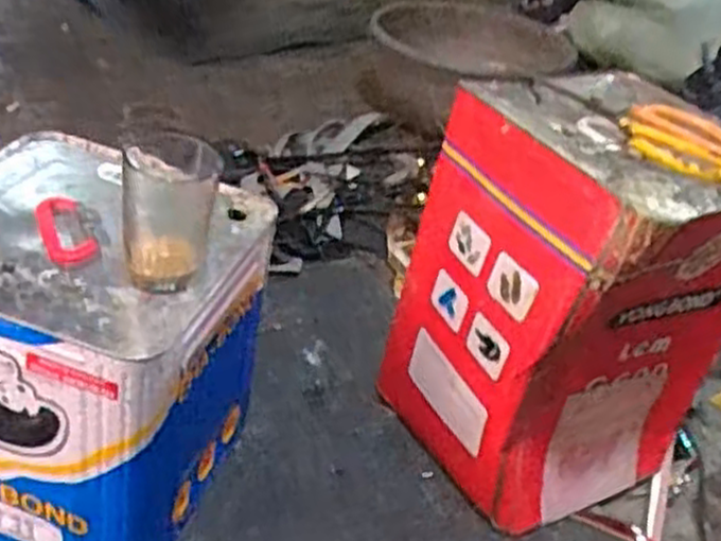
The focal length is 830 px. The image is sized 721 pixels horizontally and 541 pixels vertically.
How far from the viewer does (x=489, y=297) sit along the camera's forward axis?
2.300 feet

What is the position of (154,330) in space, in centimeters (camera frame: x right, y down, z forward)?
(-13.7, 4.0, 55.4)

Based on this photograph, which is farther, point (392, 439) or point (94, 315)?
point (392, 439)

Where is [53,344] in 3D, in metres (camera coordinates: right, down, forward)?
(-0.198, 0.047, 0.535)

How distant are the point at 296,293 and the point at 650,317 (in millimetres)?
449

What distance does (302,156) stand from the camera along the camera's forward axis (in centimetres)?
130.9

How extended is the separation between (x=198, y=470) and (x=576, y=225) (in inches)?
14.75

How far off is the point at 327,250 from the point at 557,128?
479 mm

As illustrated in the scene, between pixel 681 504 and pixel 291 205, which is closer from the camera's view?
pixel 681 504

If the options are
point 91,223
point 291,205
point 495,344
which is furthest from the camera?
point 291,205

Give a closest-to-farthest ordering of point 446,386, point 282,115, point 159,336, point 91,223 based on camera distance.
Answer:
point 159,336, point 91,223, point 446,386, point 282,115

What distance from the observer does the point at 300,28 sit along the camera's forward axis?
1822mm

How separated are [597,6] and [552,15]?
0.992 ft

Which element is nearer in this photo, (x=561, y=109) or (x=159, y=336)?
(x=159, y=336)

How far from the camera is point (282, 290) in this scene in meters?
1.02

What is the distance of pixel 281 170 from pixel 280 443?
552 mm

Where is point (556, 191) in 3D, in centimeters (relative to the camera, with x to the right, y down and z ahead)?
(15.0, -6.0, 63.9)

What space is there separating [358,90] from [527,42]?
0.33 m

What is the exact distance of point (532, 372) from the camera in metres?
0.67

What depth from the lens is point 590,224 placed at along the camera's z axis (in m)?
0.62

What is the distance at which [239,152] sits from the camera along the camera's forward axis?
4.168ft

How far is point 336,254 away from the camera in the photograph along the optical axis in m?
1.12

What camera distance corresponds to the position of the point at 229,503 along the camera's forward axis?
0.76 m
